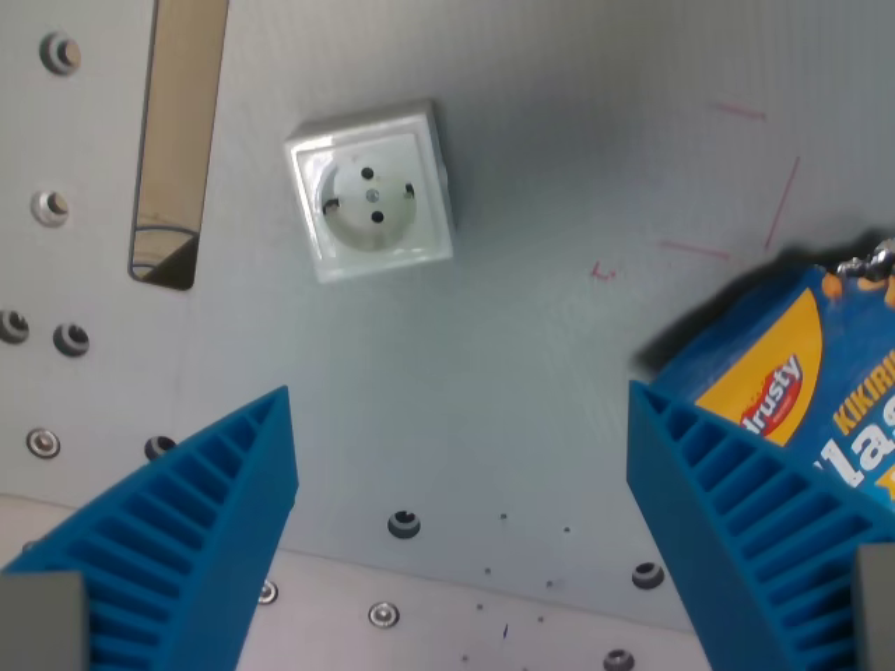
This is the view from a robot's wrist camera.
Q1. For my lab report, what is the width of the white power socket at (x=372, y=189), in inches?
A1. About 2.5 inches.

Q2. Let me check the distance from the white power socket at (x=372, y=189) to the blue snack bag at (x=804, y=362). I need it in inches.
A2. About 8.5 inches.

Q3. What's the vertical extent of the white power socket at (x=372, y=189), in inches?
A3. About 1.9 inches.

